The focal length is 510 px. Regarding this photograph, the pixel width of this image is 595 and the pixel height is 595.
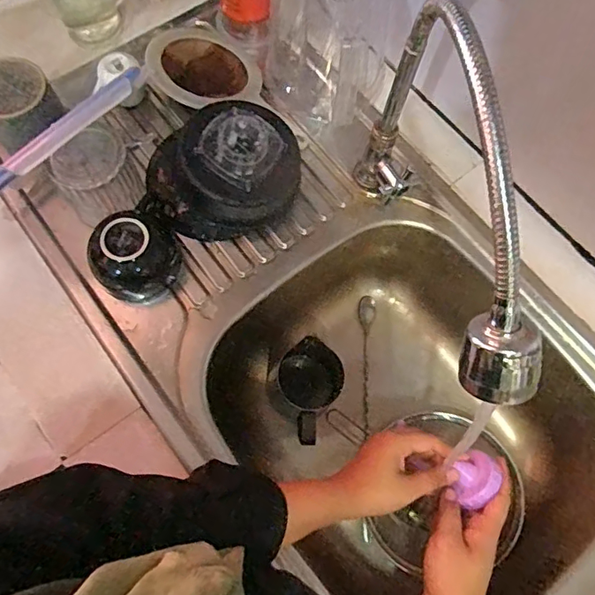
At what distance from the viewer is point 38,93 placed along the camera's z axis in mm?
539

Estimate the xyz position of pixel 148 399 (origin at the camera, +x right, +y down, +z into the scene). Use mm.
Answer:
(-152, 104, 522)

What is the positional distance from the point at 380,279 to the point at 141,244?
33.5 cm

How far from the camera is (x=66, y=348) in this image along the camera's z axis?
21.04 inches

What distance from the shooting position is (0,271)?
56.5 cm

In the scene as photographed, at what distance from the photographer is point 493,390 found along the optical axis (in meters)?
0.361

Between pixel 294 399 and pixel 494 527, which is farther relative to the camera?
pixel 294 399

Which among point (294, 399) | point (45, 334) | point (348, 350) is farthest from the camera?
point (348, 350)

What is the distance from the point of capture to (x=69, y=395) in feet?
1.714

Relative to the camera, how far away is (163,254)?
0.556m

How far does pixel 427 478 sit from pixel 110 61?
0.577 m

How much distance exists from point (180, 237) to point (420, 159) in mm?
304

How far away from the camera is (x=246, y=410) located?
0.650m

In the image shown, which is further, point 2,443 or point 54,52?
point 54,52

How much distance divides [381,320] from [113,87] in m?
0.437

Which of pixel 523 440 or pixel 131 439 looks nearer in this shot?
pixel 131 439

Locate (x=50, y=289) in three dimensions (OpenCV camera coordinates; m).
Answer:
(-0.266, -0.009, 0.550)

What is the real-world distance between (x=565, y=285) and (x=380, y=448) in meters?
0.285

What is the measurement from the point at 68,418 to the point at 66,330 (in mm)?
91

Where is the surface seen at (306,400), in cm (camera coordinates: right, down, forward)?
(1.1, 12.3, 60.8)

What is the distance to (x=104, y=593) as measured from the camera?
28.2 centimetres

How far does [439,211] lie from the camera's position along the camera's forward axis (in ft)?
1.983

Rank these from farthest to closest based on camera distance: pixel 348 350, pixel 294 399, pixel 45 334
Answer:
1. pixel 348 350
2. pixel 294 399
3. pixel 45 334
